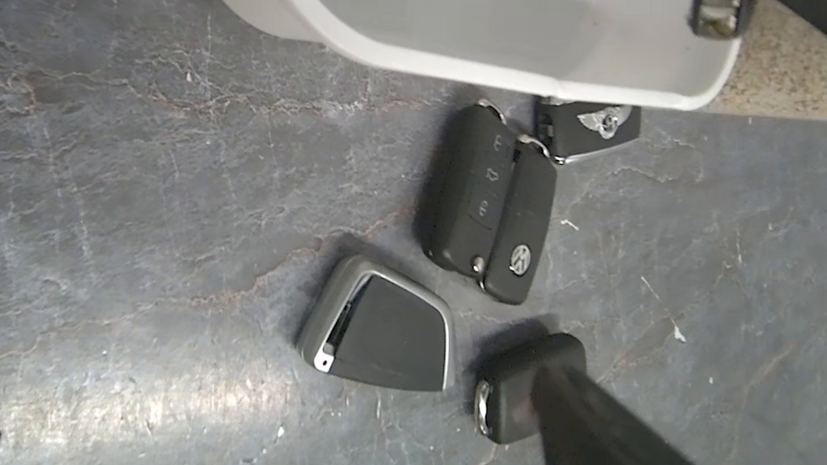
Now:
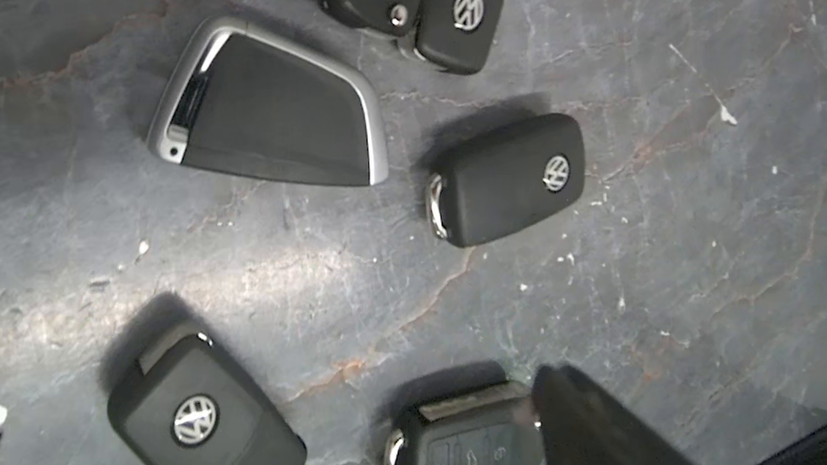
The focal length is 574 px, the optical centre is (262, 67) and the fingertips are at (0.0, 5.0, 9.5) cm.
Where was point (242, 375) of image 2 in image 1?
out of view
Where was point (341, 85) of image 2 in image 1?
[435, 314]
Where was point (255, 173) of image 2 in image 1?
[371, 380]
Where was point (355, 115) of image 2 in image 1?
[440, 336]
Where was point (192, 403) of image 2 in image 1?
out of view
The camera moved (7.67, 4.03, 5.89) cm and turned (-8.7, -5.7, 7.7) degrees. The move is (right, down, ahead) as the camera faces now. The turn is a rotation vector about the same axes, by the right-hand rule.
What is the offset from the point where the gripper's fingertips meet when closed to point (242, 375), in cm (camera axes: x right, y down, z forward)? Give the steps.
Same point in image 1: out of view, so can't triangulate
Depth ≈ 16.8 cm
Right of the camera ≈ -0.6 cm
Down from the camera ≈ 8.5 cm
From the fingertips = (right, down, depth) - fingertips = (-0.6, 8.5, 16.8) - (0.0, 5.0, 9.5) = (-0.6, 3.5, 7.3) cm
Between the fingers? no
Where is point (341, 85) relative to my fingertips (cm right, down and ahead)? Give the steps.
Same point in image 1: (435, 314)
Lens distortion: small
With the camera's turn undone = (435, 314) rotated by (8.7, 5.7, -7.7) degrees = (515, 195)
Parallax in x = 515 - 341 = 174 px
Pixels from centre = 515 - 262 = 253 px
Depth = (focal length × move right - pixels from centre × move ahead) / parallax = (574 × 7.67 - 253 × 5.89) / 174 = (4402.58 - 1490.17) / 174 = 2912.41 / 174 = 16.7 cm
Right of the camera = (x - centre x) × depth / focal length = (341 - 262) × 16.7 / 574 = 2.3 cm
Down from the camera = (y - centre y) × depth / focal length = (85 - 67) × 16.7 / 574 = 0.5 cm
From the fingertips = (right, down, depth) - fingertips = (2.3, 0.5, 16.7) - (0.0, 5.0, 9.5) = (2.3, -4.5, 7.2) cm
Between the fingers? no
